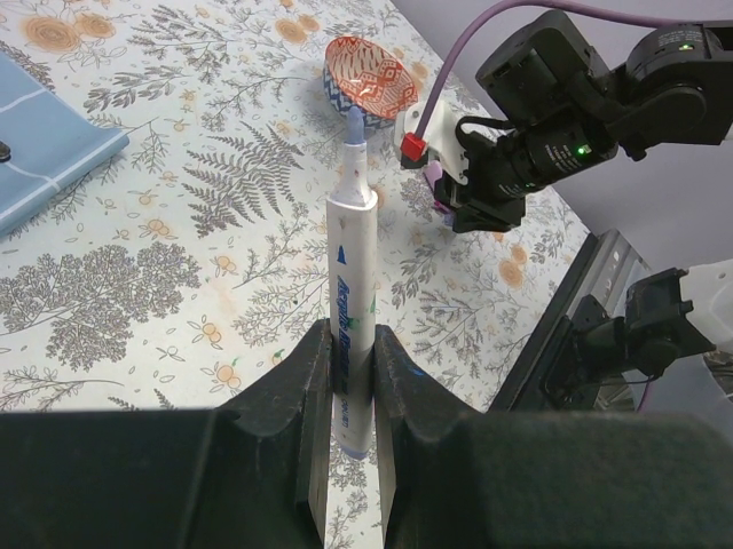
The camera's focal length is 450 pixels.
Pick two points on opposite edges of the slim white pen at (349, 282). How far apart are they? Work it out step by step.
True span: about 1.2 cm
Edges: (329, 282), (375, 282)
Apparent span = 375 - 329 = 46 px
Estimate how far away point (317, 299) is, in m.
0.403
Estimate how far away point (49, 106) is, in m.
0.353
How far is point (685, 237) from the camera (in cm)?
68.8
